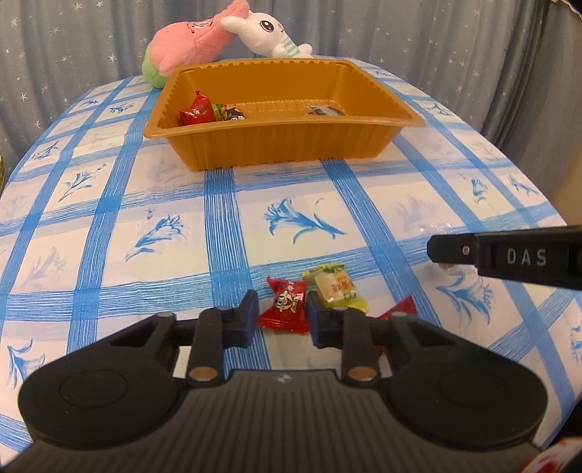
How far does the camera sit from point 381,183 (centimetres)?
About 26.1 cm
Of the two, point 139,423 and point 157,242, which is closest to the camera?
Point 139,423
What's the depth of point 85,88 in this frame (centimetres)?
About 55.5 cm
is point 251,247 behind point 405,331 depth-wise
Yes
